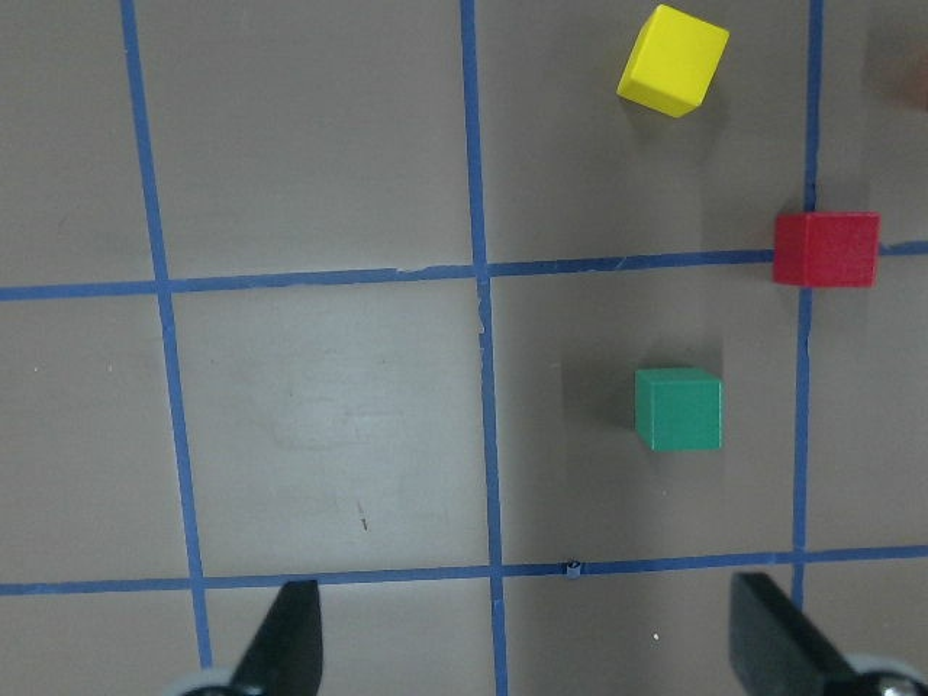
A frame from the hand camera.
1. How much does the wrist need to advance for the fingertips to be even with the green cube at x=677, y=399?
Approx. 12.0 inches.
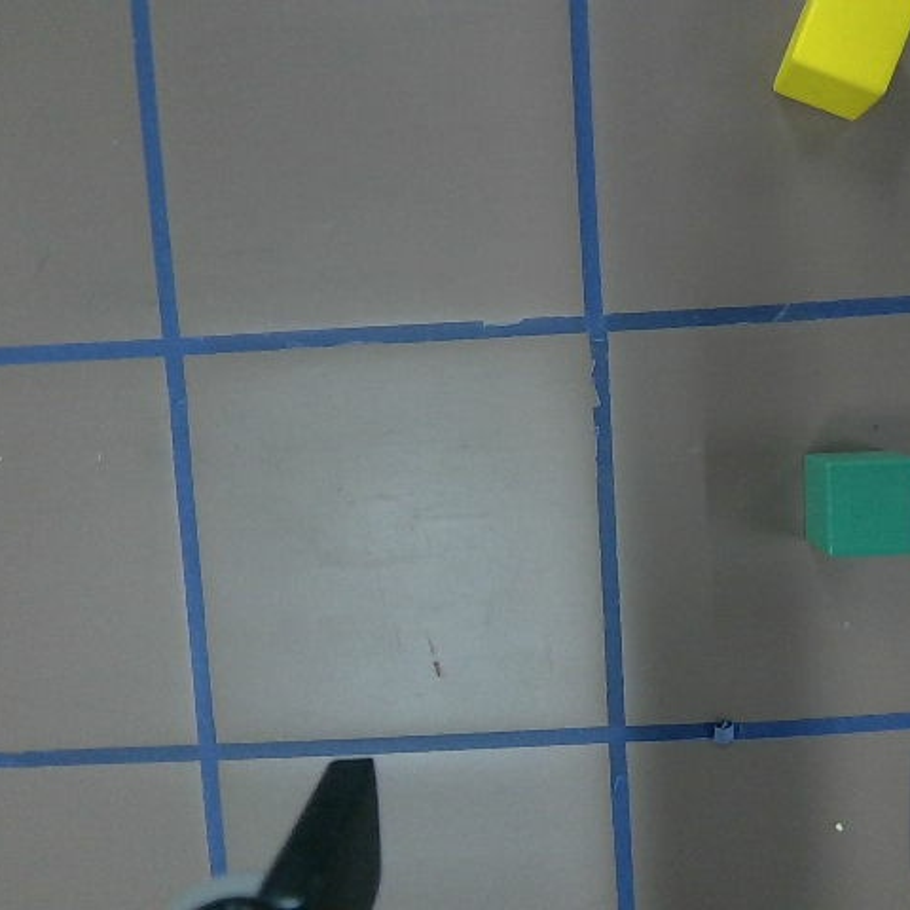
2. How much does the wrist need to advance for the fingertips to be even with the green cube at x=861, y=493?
Approx. 11.4 inches.
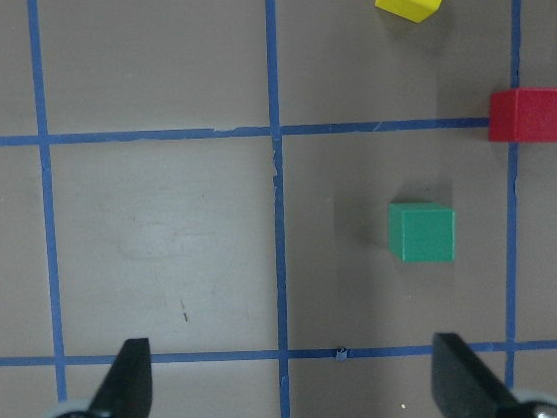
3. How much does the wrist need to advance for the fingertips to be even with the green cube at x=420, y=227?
Approx. 10.6 inches.
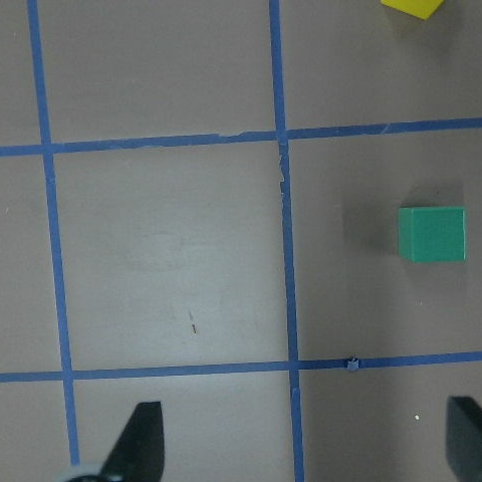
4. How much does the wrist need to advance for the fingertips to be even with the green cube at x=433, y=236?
Approx. 10.6 inches.
